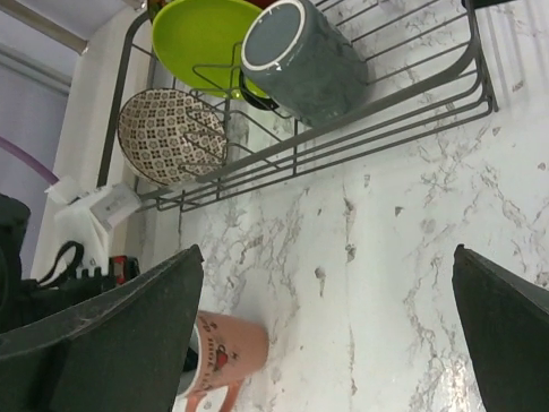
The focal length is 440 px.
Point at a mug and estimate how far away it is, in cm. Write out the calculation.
Position in the image: (310, 61)
Endpoints: (270, 98), (338, 30)
Size in the image = sqrt((338 - 270)**2 + (98 - 30)**2) = 96 px
True size ~ 8.2 cm
Distance from the camera = focal length * true size / size in the image = 440 * 8.2 / 96 = 37.6 cm
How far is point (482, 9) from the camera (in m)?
0.394
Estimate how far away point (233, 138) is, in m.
0.543
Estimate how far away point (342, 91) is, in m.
0.399
